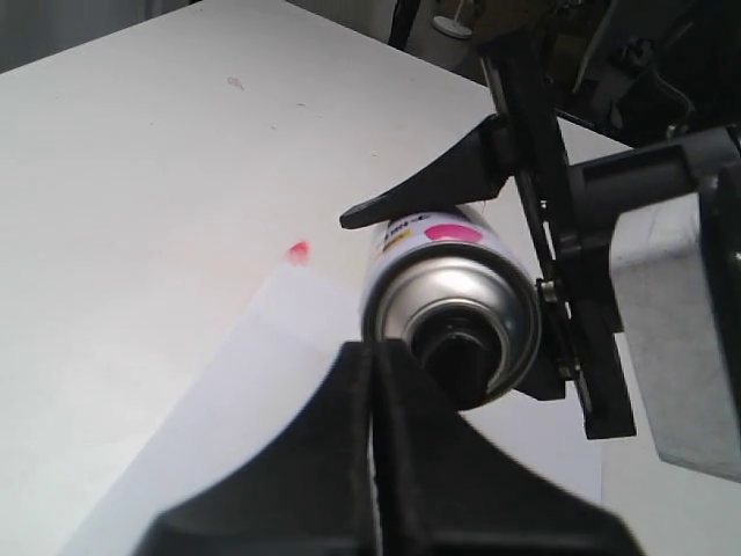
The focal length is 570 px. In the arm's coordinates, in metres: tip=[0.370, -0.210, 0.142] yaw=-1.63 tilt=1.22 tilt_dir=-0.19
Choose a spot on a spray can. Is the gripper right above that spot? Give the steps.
Spray can: pixel (447, 272)
Where the gripper would land: below the image
Gap right in the image ≈ 0.021 m
Gap up in the image ≈ 0.044 m
Image right, in the arm's axes = (cos(yaw), sin(yaw)) = (cos(-1.63), sin(-1.63)) = (-0.059, -0.998)
Image up, in the arm's axes = (-sin(yaw), cos(yaw)) = (0.998, -0.059)
Move = gap right × image right + gap up × image up = 0.021 × (-0.059, -0.998) + 0.044 × (0.998, -0.059) = (0.043, -0.024) m
Target = tip + move = (0.370, -0.210) + (0.043, -0.024) = (0.413, -0.234) m
Length of the move = √(0.043² + (-0.024)²) = 0.049 m
Lined up (within 0.02 m)? 0.049 ≥ 0.02, so no
